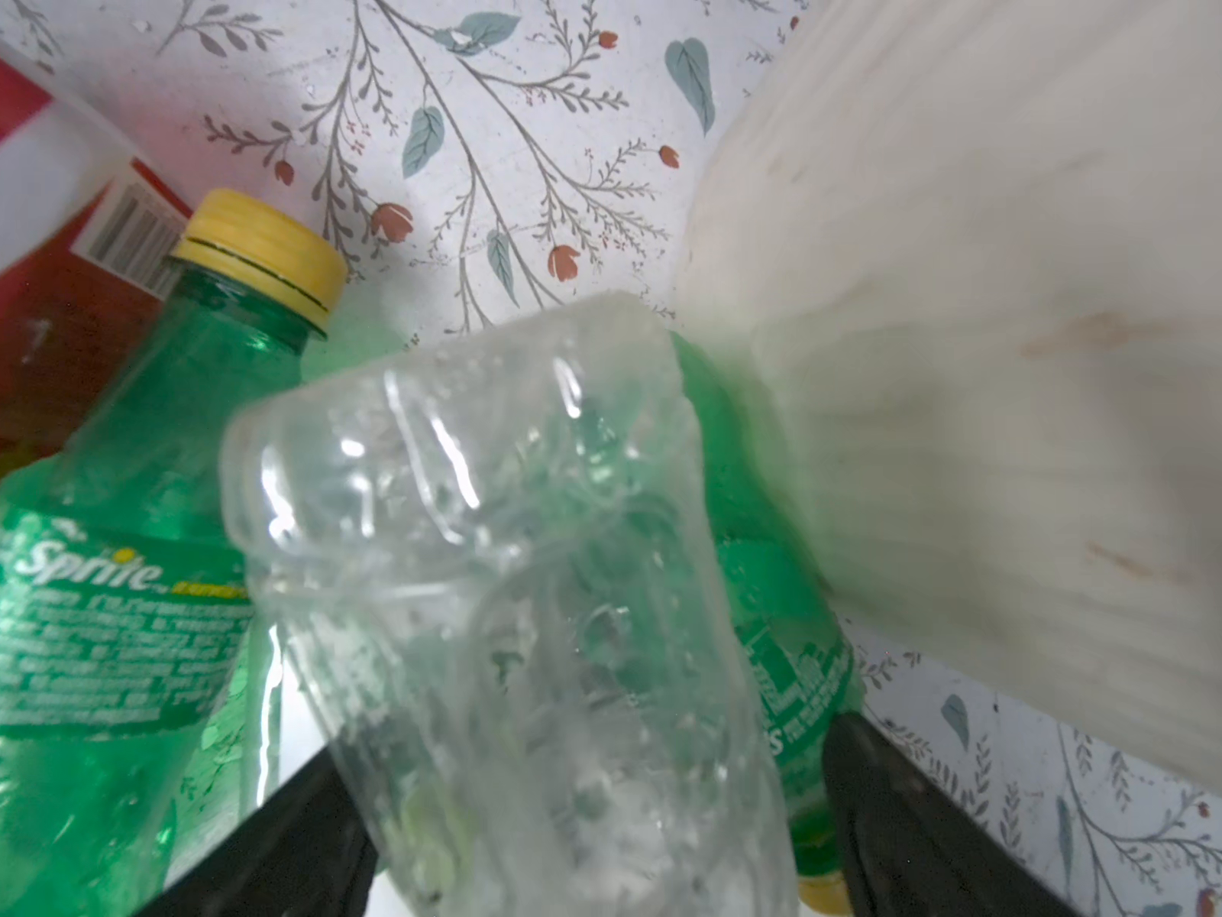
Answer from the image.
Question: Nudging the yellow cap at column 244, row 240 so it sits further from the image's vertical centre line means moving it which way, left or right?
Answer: Left

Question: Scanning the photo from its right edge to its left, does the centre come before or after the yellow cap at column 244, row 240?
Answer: Before

